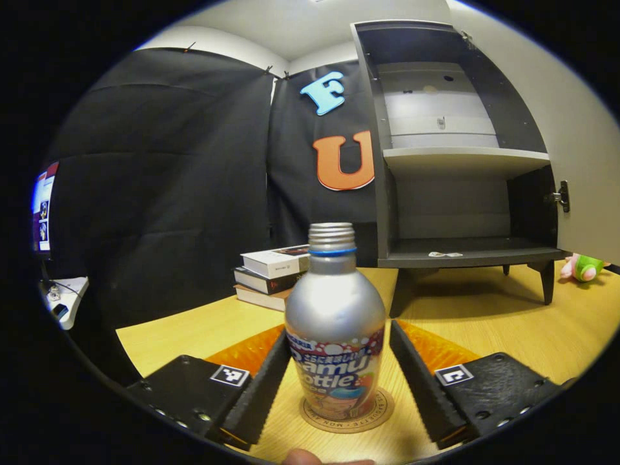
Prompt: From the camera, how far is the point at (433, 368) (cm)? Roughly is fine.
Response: about 7 cm

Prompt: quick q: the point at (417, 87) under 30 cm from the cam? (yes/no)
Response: no

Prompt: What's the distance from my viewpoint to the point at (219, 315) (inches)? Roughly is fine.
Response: about 15 in

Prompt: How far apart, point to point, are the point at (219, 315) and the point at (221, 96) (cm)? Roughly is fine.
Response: about 104 cm

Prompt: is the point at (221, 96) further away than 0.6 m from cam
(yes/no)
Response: yes

